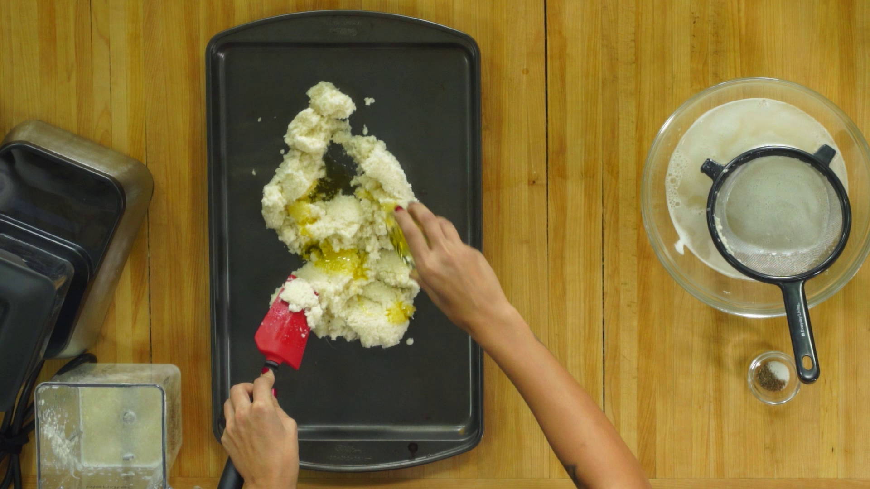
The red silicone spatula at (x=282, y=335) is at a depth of 0.741 meters.
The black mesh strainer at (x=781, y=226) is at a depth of 0.744 meters.
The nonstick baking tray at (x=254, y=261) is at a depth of 0.789 meters.
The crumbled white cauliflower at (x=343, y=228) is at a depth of 0.760 meters.
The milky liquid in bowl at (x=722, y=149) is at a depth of 0.756 meters.
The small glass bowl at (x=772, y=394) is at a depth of 0.816 meters.
